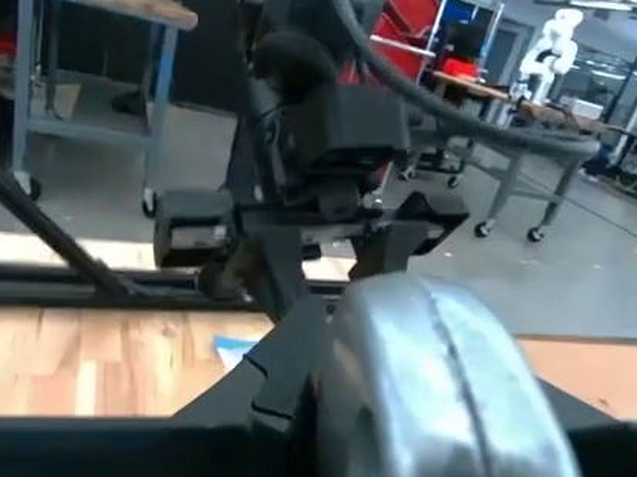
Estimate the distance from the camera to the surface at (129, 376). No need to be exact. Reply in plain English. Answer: 0.5 m.
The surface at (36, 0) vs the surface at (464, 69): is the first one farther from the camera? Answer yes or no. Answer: no
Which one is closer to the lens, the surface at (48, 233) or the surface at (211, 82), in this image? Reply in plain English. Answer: That's the surface at (48, 233).
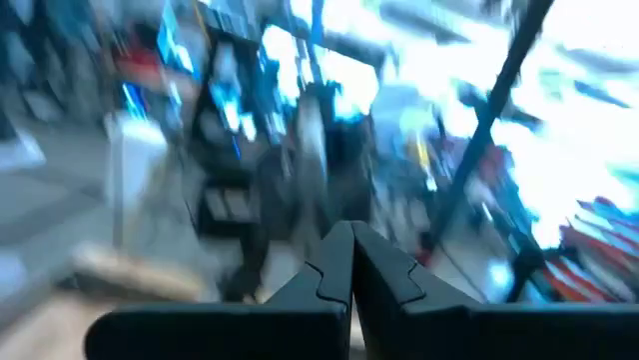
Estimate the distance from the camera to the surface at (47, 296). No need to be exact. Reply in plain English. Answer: 0.6 m.
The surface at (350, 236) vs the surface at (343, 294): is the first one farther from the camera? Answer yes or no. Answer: yes
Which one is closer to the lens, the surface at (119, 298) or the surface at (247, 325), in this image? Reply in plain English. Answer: That's the surface at (247, 325).
